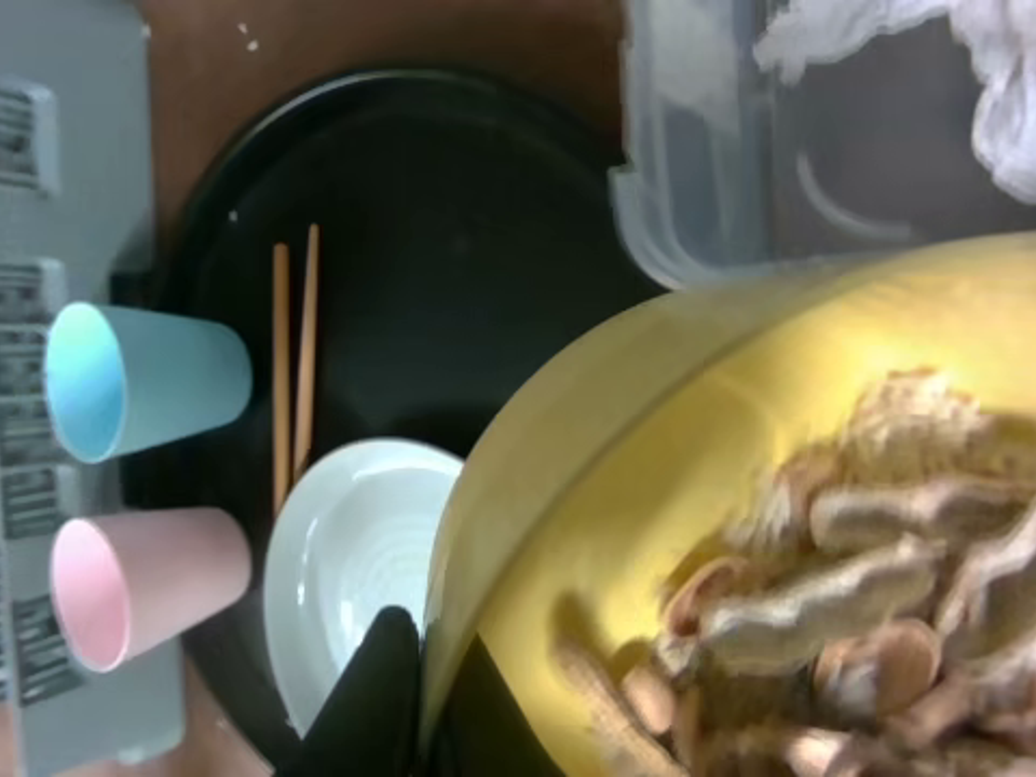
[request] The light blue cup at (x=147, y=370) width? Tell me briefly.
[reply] Maybe 66 millimetres.
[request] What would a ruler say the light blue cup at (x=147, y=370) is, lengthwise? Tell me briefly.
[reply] It's about 103 millimetres long.
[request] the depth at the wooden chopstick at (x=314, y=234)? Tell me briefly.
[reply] The wooden chopstick at (x=314, y=234) sits about 351 millimetres away.
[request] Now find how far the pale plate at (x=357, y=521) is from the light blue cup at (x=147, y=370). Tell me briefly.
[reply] About 122 millimetres apart.
